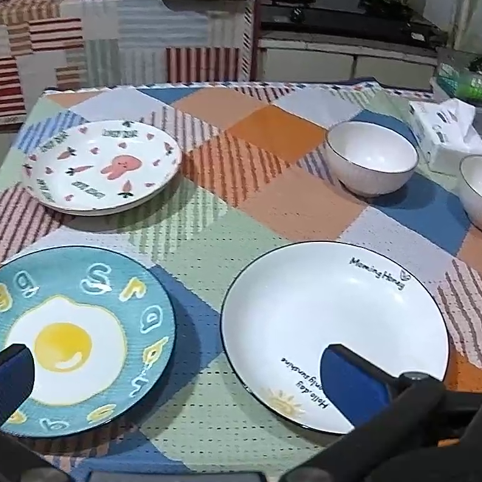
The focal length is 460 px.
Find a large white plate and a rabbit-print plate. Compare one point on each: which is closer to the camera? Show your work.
Large white plate: pixel (335, 316), depth ≈ 39.6 cm
Rabbit-print plate: pixel (102, 165), depth ≈ 58.8 cm
Compare the depths: 39.6 < 58.8
Closer to the camera: large white plate
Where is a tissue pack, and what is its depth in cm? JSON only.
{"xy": [444, 134], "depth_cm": 55.0}
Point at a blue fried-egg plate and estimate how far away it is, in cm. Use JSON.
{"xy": [70, 316], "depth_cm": 40.8}
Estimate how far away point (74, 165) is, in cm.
58.9
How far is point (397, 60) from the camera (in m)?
1.406
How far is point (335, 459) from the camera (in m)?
0.065
